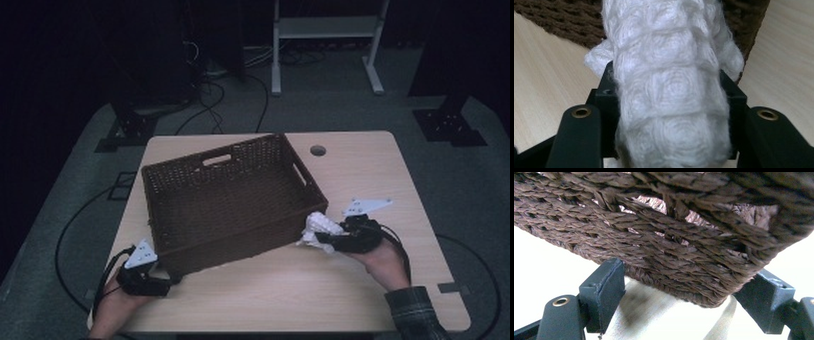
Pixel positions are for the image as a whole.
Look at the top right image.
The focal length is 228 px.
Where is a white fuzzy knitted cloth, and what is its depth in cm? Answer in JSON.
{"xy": [670, 75], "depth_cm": 6.2}
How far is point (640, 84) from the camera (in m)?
0.07
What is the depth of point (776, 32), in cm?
19.8
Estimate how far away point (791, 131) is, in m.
0.06
